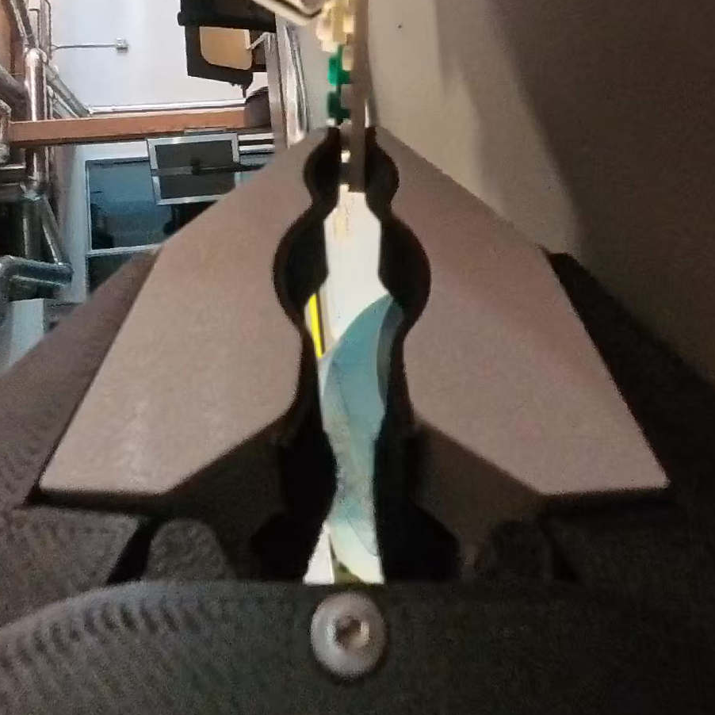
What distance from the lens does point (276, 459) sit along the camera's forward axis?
0.07m

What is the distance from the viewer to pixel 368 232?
10.48 inches

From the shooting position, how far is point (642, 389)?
78 millimetres

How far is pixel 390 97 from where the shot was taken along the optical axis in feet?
0.69

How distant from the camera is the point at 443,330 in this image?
0.09 meters

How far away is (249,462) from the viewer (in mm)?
73

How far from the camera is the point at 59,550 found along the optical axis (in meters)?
0.07

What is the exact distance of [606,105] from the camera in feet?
0.29
